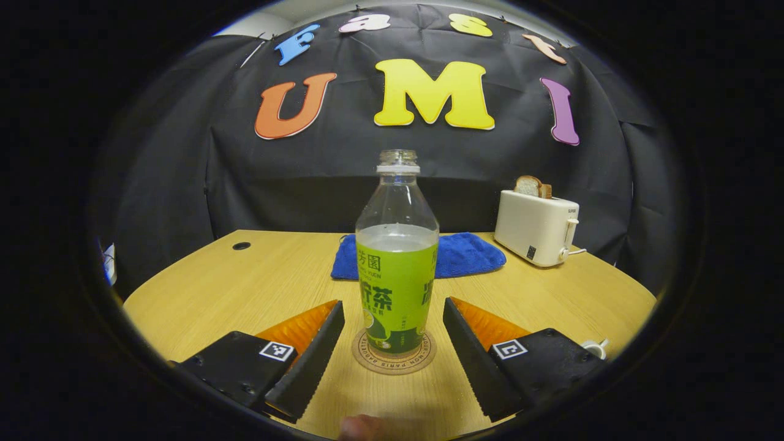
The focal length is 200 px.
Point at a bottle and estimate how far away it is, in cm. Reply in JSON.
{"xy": [395, 222], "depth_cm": 11.2}
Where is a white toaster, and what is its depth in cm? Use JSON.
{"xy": [537, 219], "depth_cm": 31.0}
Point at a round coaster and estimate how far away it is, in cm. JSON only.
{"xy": [384, 365], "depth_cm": 13.4}
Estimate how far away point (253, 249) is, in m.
0.39
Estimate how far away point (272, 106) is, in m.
0.45
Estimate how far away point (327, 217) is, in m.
0.53
